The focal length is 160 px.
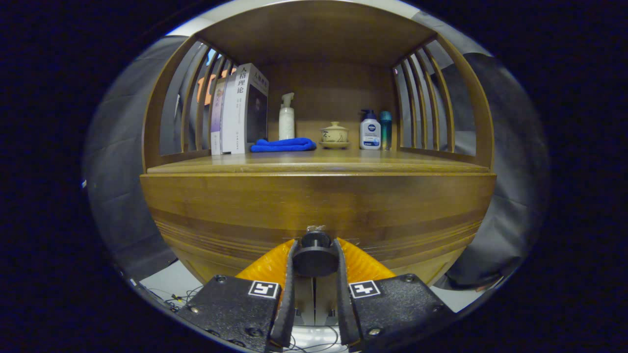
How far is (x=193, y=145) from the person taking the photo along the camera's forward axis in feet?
0.85

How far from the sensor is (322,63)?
389 mm

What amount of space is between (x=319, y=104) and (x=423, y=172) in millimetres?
411

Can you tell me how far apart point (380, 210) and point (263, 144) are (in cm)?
28.9

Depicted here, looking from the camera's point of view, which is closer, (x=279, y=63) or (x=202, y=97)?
(x=202, y=97)

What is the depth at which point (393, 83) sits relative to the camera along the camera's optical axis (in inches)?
15.50

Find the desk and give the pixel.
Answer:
(392,162)

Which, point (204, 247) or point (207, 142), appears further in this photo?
point (207, 142)

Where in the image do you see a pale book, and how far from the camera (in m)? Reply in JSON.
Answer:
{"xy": [243, 110], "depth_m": 0.284}

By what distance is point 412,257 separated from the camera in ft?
0.47

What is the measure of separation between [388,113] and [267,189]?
1.500 ft

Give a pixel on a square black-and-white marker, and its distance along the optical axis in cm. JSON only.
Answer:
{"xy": [264, 289], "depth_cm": 5.5}

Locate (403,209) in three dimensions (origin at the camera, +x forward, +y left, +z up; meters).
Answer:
(0.132, -0.080, -0.033)

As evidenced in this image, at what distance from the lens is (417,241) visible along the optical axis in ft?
0.46

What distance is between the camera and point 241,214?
13.4 cm

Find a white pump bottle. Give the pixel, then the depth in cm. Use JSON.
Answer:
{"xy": [369, 132], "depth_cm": 42.4}

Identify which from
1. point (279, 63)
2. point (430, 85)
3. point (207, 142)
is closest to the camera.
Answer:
point (430, 85)

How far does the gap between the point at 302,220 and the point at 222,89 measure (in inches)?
15.47

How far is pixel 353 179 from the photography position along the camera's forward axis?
12.7cm

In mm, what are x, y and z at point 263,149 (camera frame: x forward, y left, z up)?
(319, 118, 72)

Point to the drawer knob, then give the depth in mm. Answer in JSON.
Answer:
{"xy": [315, 252], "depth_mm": 98}

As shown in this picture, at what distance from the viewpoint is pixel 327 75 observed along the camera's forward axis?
0.40 m
